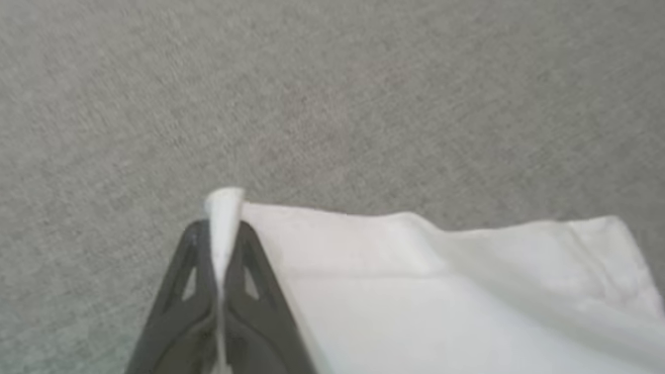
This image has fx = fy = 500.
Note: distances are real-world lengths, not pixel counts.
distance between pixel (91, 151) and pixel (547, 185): 13 cm
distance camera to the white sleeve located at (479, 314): 12 cm
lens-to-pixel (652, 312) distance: 14 cm
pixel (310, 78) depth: 16 cm
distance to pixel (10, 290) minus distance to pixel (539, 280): -3 cm
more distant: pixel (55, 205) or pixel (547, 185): pixel (547, 185)
